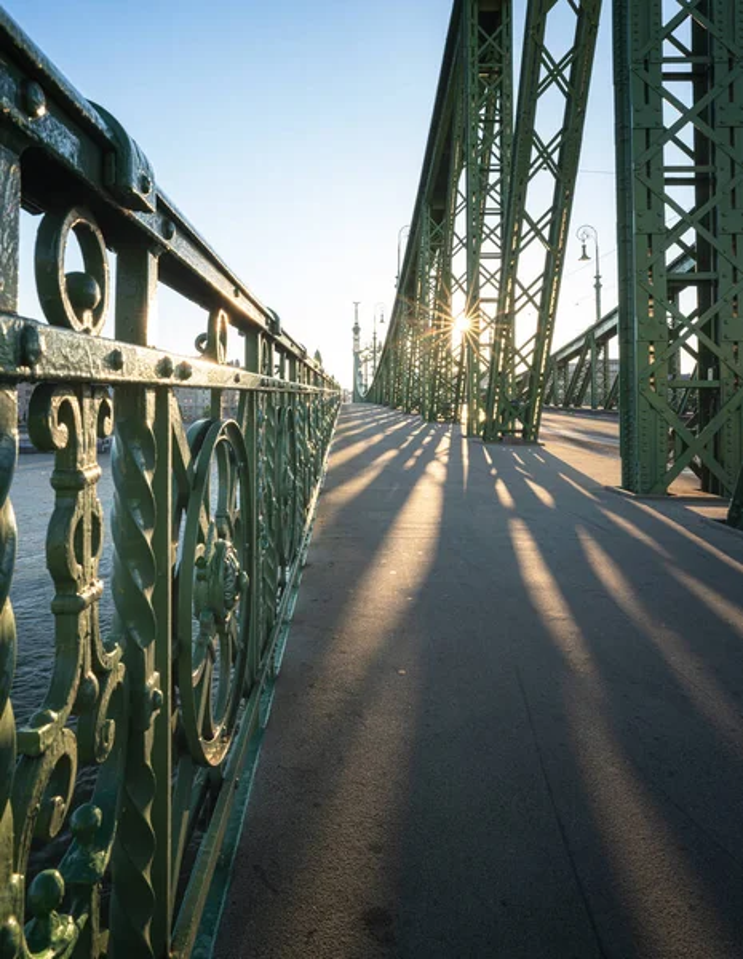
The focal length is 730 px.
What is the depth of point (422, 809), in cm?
114.0
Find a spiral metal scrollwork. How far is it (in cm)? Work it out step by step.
Location: (214, 590)
Edges: (208, 763), (221, 421)
Size in pixels = √((221 - 208)² + (763 - 421)²) = 342 px
True size ≈ 52.0 cm
Distance from the camera = focal length · true size / size in pixels = 730 · 52.0 / 342 = 111.0 cm
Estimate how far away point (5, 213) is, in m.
0.95
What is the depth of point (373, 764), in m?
1.17
